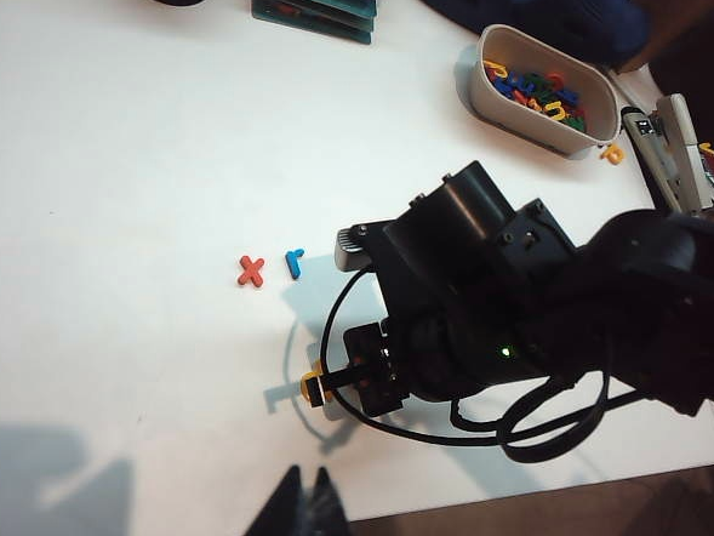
What's the depth to the spot at pixel (571, 484) in cm? Tell me briefly. Close to 48.5 cm.
What's the depth to the spot at pixel (176, 391) in cm? Tell me briefly. Close to 39.7 cm.
What's the depth to the spot at pixel (43, 262) in cm? Tell me briefly. Close to 39.7 cm.
